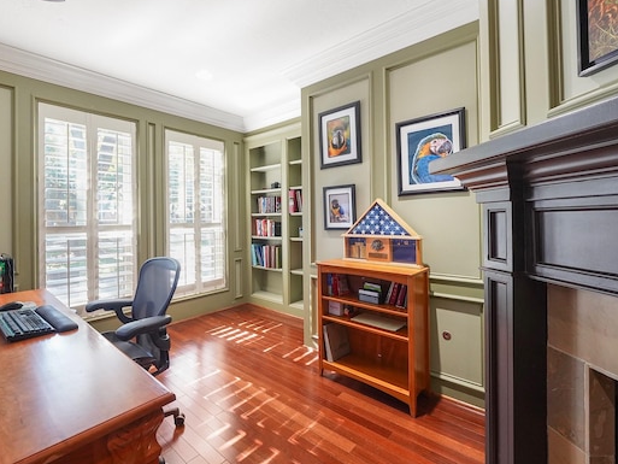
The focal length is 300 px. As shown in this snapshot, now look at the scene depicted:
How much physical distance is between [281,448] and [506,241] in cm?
157

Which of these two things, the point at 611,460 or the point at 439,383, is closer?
the point at 611,460

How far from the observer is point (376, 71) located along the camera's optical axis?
95.0 inches

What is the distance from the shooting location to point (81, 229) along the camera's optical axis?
278 cm

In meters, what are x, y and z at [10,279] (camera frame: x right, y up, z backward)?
(-2.35, -0.36, -2.18)

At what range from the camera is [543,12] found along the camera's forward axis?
1029mm

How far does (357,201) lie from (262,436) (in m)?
1.79

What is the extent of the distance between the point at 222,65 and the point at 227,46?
1.09 feet

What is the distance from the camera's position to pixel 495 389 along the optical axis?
1286mm

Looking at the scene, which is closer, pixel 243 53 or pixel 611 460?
pixel 611 460

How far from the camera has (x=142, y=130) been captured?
3173 millimetres

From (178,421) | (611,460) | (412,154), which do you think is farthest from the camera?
(412,154)

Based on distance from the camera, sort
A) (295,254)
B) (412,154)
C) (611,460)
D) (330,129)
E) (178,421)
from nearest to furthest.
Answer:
1. (611,460)
2. (178,421)
3. (412,154)
4. (330,129)
5. (295,254)

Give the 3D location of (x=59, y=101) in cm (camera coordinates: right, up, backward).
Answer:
(-239, 125, -258)

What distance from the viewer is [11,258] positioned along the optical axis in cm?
225

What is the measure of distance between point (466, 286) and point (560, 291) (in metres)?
1.06

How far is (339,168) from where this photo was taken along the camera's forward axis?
270 cm

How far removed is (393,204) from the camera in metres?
2.41

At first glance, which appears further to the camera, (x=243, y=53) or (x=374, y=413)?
(x=243, y=53)

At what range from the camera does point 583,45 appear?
0.91 m

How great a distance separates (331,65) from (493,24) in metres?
1.55

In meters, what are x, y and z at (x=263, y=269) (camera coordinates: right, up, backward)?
(-0.72, -0.53, -4.48)

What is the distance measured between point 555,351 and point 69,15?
10.7ft
